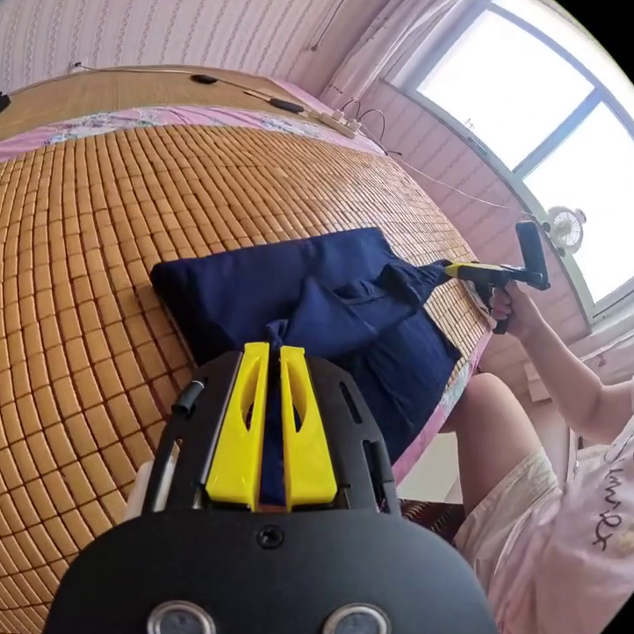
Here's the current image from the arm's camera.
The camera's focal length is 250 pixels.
range the spot at [408, 148] to the spot at [385, 210] (meters) ... 1.363
depth reading for the spot at [401, 448] (meters) ... 0.338
Euclidean distance the spot at [392, 131] to the spot at [109, 243] (meters) ... 2.104
the spot at [109, 243] observed depth (meters) ... 0.261
the spot at [242, 546] camera distance (meters) ... 0.037
the spot at [385, 210] camera range (meters) ... 0.746
the spot at [392, 131] distance from lens (meters) ... 1.607
depth at the spot at [89, 501] (meters) ... 0.122
